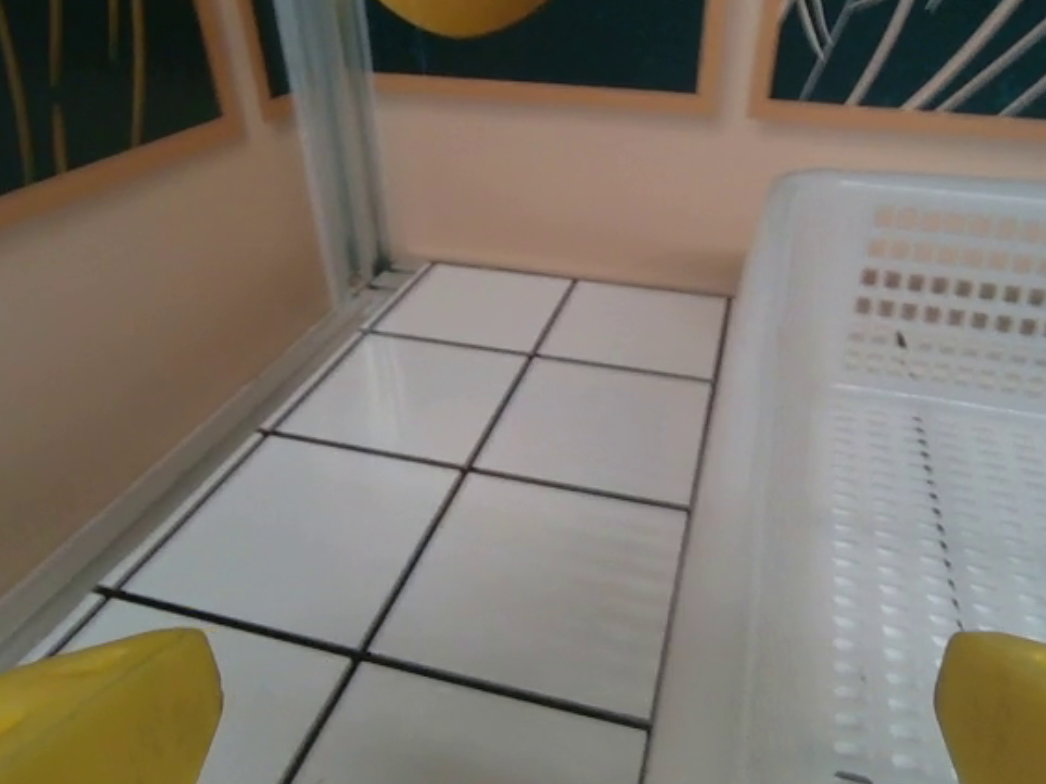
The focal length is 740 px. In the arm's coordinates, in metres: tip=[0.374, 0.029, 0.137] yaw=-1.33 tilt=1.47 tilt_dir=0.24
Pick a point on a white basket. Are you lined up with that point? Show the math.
White basket: at (952, 362)
Spot straight below the gripper: below the picture
Gap right in the picture ≈ 0.183 m
Gap up in the picture ≈ 0.246 m
Picture right, in the arm's axes = (cos(yaw), sin(yaw)) = (cos(-1.33), sin(-1.33)) = (0.238, -0.971)
Picture up, in the arm's axes = (-sin(yaw), cos(yaw)) = (0.971, 0.238)
Move = gap right × picture right + gap up × picture up = 0.183 × (0.238, -0.971) + 0.246 × (0.971, 0.238) = (0.282, -0.119) m
Goal = tip + move = (0.374, 0.029) + (0.282, -0.119) = (0.656, -0.090) m
Length of the move = √(0.282² + (-0.119)²) = 0.306 m
Lined up (within 0.02 m)? 0.306 ≥ 0.02, so no
